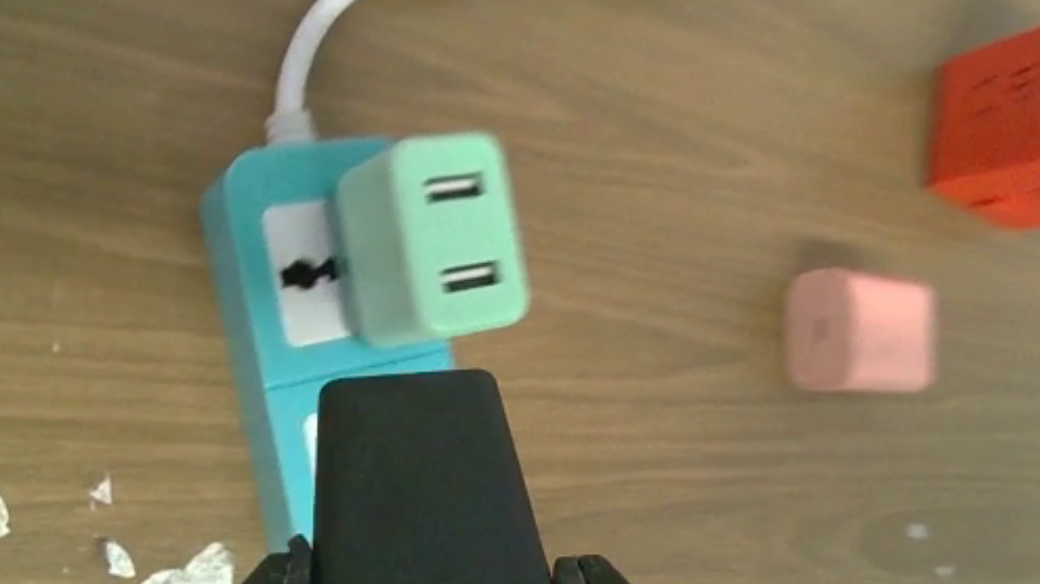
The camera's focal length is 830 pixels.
> Compare the small pink adapter @ column 858, row 328 with the mint green USB adapter @ column 427, row 227: which one is closer to the camera?
A) the mint green USB adapter
B) the small pink adapter
A) the mint green USB adapter
> Does the small pink adapter @ column 858, row 328 stretch wider than 92 millimeters?
A) No
B) Yes
A) No
> From the camera, how far is the red cube @ column 1020, row 133?
A) 309 millimeters
B) 594 millimeters
C) 161 millimeters
D) 84 millimeters
A) 309 millimeters
